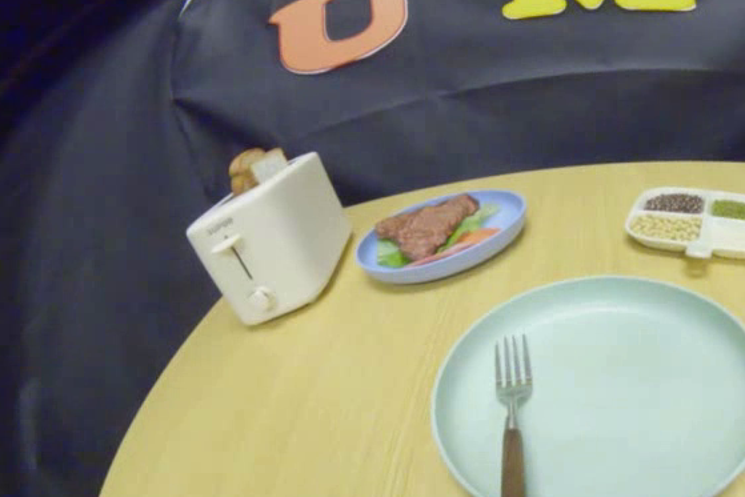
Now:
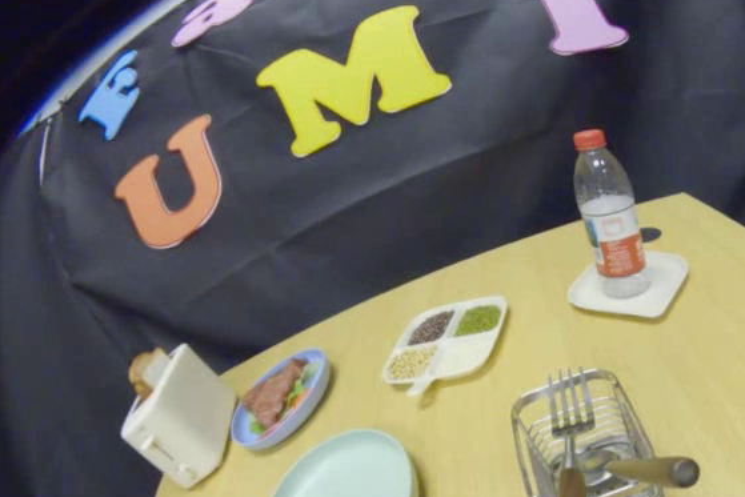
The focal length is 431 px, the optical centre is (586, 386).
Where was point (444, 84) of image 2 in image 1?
[688, 3]
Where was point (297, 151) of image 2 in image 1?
[509, 12]
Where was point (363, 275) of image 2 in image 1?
[537, 149]
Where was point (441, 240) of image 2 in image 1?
[638, 140]
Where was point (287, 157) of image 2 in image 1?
[493, 16]
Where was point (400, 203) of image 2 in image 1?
[609, 90]
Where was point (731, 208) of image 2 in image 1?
out of view
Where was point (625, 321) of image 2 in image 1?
out of view
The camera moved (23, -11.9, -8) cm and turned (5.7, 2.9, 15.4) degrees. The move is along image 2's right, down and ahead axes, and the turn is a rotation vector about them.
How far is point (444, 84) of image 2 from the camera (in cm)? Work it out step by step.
Match in image 1: (688, 3)
Lens distortion: too large to triangulate
Estimated depth ≈ 59.3 cm
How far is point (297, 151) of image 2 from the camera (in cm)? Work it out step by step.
Match in image 1: (509, 12)
Lens distortion: too large to triangulate
Estimated depth ≈ 58.1 cm
